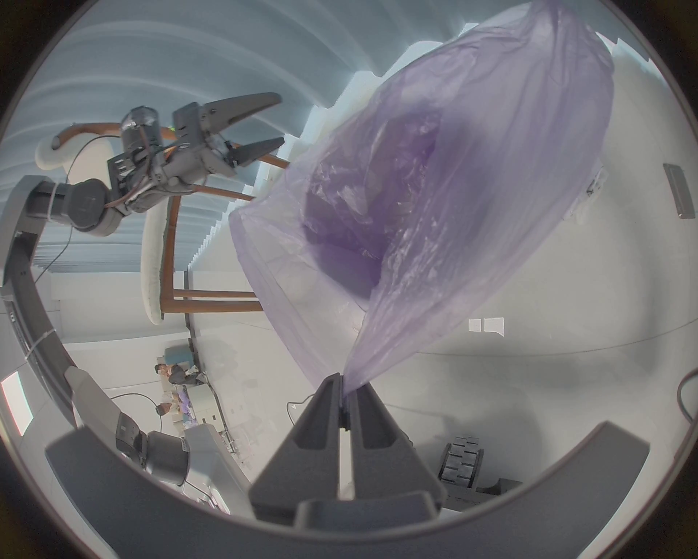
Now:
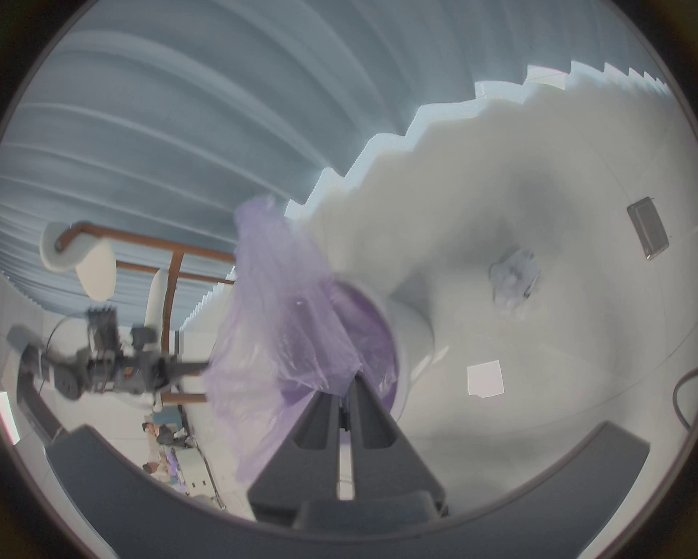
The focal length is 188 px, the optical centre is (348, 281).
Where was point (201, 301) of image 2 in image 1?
[209, 234]
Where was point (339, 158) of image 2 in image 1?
[379, 55]
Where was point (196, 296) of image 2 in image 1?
[204, 228]
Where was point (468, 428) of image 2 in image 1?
[513, 346]
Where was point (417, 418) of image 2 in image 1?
[457, 332]
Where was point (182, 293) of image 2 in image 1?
[187, 224]
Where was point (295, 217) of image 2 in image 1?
[320, 124]
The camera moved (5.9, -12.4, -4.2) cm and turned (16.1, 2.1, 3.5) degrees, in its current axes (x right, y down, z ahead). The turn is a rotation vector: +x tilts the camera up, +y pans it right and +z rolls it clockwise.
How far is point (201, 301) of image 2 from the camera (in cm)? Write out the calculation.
In image 1: (209, 234)
Lens distortion: too large to triangulate
Depth ≈ 140.4 cm
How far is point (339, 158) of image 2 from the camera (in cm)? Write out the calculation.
In image 1: (379, 55)
Lens distortion: too large to triangulate
Depth ≈ 49.4 cm
